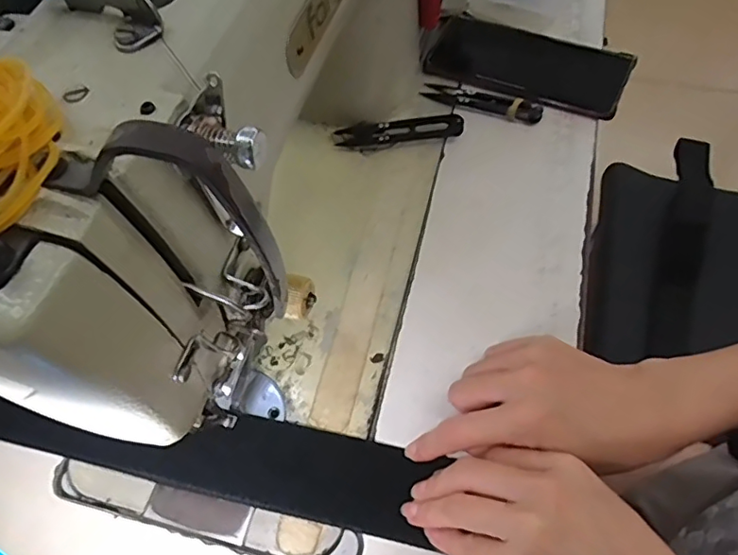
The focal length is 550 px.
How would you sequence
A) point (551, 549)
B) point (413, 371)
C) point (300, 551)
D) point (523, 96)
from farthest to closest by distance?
point (523, 96), point (413, 371), point (300, 551), point (551, 549)

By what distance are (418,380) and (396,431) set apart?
3.6 centimetres

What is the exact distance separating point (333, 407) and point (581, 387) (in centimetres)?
14.7

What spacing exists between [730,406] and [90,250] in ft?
1.025

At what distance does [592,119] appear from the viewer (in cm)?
45.0

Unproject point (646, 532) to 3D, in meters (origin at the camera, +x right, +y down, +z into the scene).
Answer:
(0.123, 0.113, 0.243)

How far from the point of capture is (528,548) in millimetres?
233

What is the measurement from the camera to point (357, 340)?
36.6 cm

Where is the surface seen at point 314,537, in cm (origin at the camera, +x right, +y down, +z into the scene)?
(-3.1, 14.6, 30.8)

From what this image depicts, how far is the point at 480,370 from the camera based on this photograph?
12.80 inches

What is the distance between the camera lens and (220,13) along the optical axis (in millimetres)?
195

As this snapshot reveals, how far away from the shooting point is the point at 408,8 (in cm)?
41.3

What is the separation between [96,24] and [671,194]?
0.996m

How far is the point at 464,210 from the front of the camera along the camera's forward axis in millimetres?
418

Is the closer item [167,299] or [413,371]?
[167,299]

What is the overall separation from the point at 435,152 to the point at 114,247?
0.328 meters

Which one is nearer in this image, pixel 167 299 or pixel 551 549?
pixel 167 299

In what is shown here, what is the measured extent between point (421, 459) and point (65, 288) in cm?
22.6

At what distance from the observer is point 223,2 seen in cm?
19.7

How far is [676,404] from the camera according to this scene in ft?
0.961

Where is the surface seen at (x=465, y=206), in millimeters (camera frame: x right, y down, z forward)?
(73, -53, 420)

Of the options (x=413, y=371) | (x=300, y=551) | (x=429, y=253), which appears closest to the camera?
(x=300, y=551)

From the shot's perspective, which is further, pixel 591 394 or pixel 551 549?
pixel 591 394
